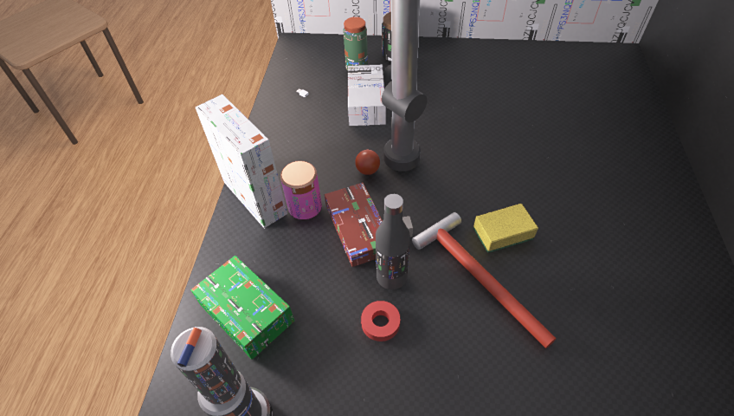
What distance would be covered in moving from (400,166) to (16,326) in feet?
5.271

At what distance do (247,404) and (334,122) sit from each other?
0.744 meters

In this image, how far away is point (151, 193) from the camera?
2173 mm

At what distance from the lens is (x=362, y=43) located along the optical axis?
1.286m

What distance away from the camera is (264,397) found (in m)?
0.784

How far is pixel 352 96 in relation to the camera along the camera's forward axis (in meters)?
1.205

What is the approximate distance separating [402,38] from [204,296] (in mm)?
581

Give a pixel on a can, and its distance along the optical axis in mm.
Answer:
(301, 190), 969 mm

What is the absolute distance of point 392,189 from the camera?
1095 millimetres

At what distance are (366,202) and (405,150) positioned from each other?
16.3 cm

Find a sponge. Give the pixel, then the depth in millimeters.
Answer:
[505,228], 971 millimeters

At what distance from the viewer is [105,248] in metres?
1.996

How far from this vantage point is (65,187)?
2210 mm

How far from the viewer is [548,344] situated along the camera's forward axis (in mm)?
839

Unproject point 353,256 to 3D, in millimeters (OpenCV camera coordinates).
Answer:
(-26, 93, 942)

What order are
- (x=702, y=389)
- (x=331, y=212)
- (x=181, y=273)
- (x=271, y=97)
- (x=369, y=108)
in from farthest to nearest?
(x=181, y=273) > (x=271, y=97) > (x=369, y=108) > (x=331, y=212) > (x=702, y=389)

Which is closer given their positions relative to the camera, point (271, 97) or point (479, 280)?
point (479, 280)

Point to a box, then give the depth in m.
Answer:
(243,306), 0.859 m

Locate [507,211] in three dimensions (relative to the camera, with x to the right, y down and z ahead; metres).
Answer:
(0.287, 0.006, 0.998)

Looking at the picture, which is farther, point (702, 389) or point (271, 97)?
point (271, 97)

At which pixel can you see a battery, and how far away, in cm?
(189, 347), 55.9 cm
